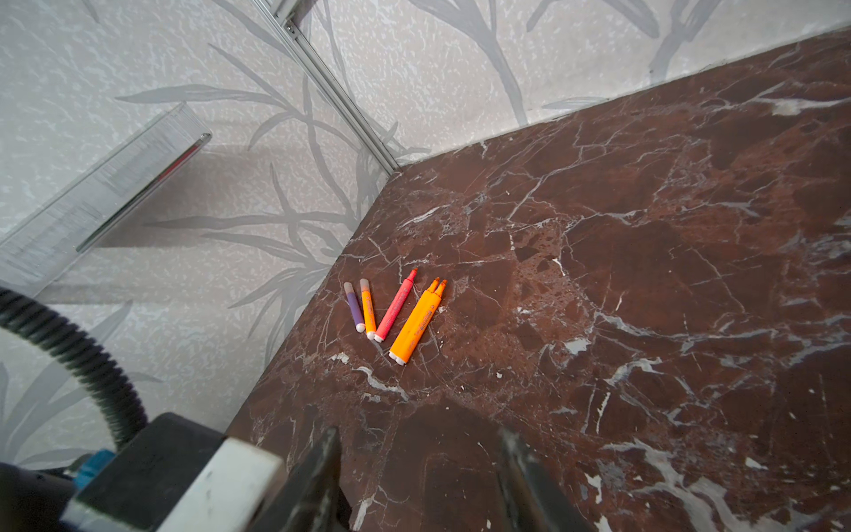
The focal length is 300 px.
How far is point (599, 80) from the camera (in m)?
0.465
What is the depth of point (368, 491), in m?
0.317
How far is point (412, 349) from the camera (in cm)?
38.9
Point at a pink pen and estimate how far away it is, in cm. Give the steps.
Position in the image: (406, 287)
Opposite edges: (376, 341), (416, 267)
Size in the image = sqrt((416 - 376)**2 + (341 - 267)**2) = 84 px
Physical size ~ 12.3 cm
Distance = focal length * physical size / size in the image = 300 * 12.3 / 84 = 43.9 cm
